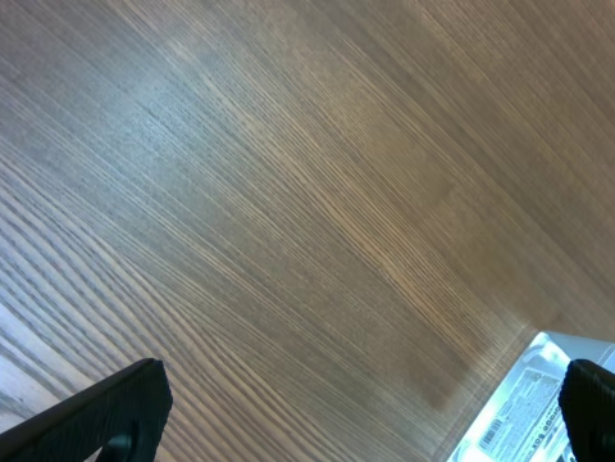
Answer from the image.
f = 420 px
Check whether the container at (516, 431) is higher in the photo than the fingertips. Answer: no
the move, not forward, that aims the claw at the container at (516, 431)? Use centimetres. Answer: right by 11.3 cm, down by 20.1 cm
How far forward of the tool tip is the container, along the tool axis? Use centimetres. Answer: 14.5 cm
